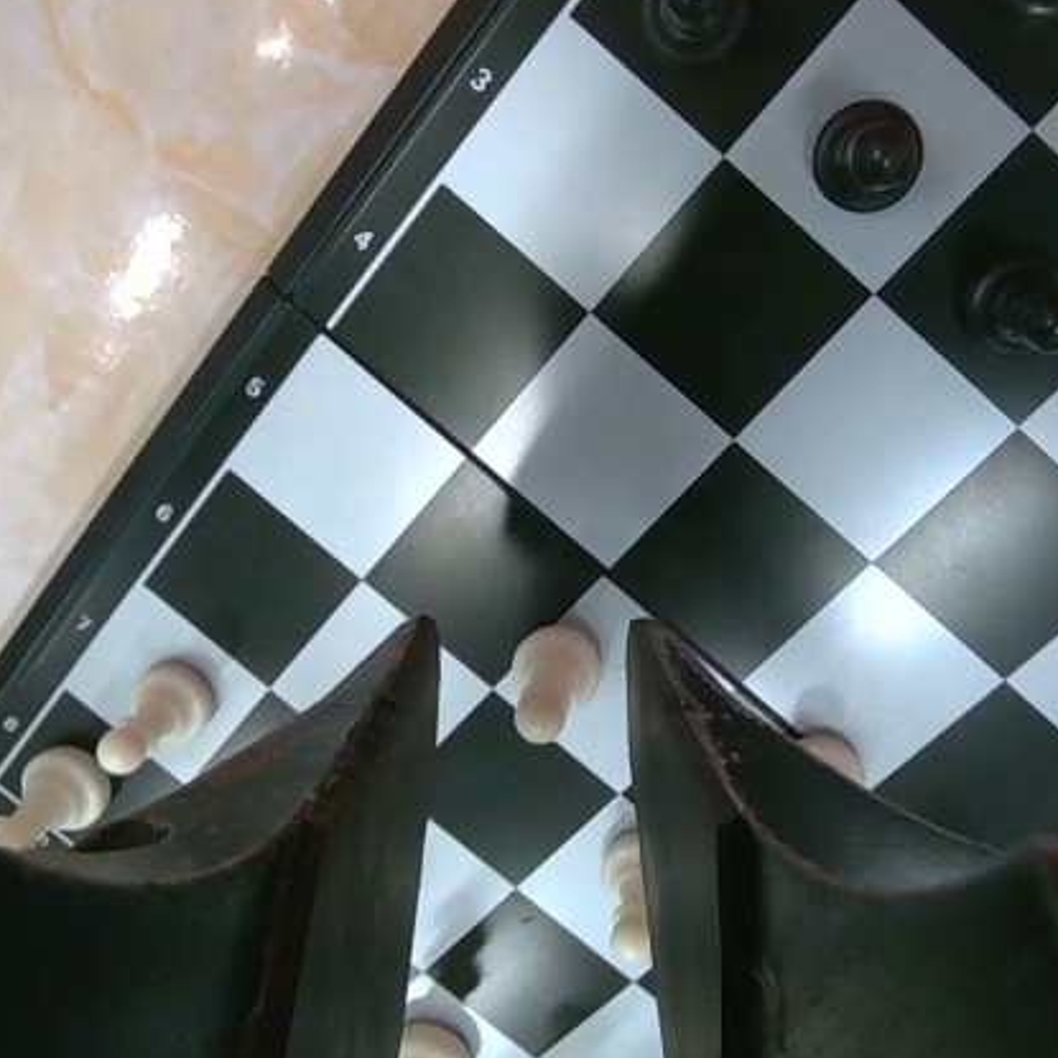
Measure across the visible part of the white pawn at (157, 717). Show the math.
Real size ≈ 2.4 cm
Opposite edges: (106, 769), (200, 675)
Size in the image = √((200 − 106)² + (769 − 675)²) = 133 px
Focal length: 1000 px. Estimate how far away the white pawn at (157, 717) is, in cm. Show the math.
Depth = focal length × real size / size in the image = 1000 × 2.4 / 133 = 18.0 cm
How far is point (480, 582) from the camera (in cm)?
18.0
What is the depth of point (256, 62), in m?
0.174
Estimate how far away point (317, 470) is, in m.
0.179
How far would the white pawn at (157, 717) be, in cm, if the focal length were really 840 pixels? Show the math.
Depth = focal length × real size / size in the image = 840 × 2.4 / 133 = 15.2 cm
